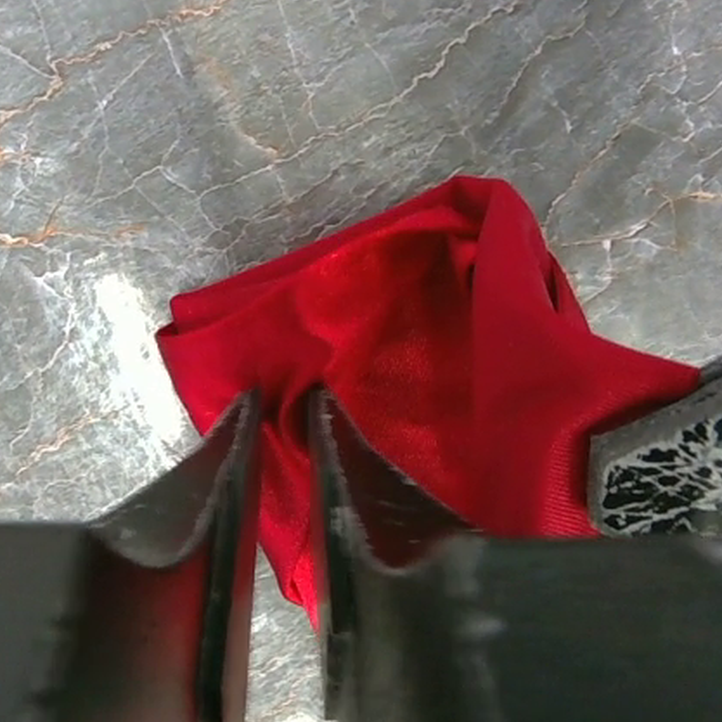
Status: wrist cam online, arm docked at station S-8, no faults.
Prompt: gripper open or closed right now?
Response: It's nearly closed, with just a narrow gap between the fingertips.

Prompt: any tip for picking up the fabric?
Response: Pinch a raised fold and lift slowly so it doesn't slip out.

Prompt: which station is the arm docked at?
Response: Station S-8

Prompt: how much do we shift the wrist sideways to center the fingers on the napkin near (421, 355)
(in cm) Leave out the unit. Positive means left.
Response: -3.0

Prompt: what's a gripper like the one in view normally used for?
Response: Grasping and holding objects

